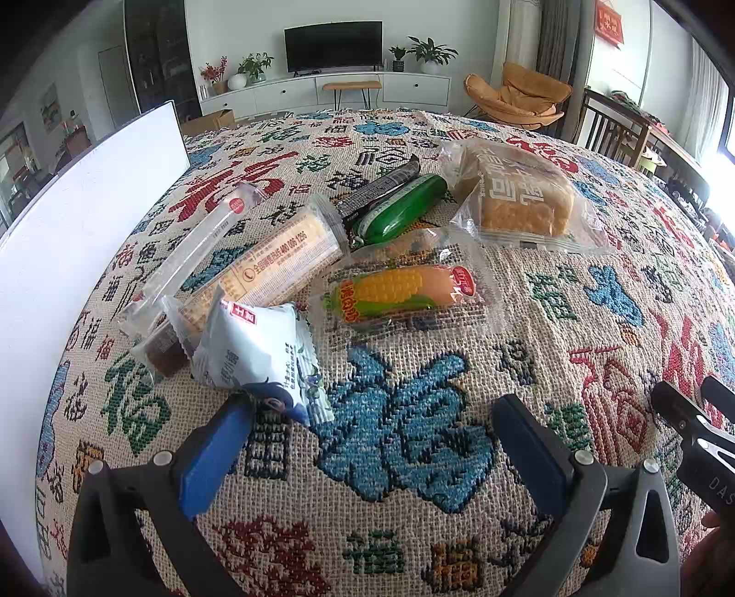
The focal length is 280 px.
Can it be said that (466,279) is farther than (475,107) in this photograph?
No

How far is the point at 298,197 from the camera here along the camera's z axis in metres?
0.21

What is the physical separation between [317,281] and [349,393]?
6.1cm

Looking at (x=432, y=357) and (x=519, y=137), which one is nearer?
(x=432, y=357)

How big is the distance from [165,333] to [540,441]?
162 millimetres

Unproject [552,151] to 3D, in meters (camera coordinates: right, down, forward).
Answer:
(0.291, -0.265, 0.329)

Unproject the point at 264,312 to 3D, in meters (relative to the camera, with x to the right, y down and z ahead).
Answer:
(-0.038, -0.001, 0.096)

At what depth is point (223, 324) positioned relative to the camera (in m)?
0.08

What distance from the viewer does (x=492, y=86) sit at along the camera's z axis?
1681mm

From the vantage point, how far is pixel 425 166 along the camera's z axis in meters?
0.24

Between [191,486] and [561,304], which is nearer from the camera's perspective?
[191,486]

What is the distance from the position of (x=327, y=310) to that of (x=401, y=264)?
42mm

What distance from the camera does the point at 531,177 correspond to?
144mm

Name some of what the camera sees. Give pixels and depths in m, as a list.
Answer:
- white snack packet [253,349]: 0.087 m

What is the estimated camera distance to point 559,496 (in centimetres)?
5.2

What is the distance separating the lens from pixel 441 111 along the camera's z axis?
2.06 metres

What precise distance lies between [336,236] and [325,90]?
2.66 m

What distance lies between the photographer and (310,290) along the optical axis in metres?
0.15
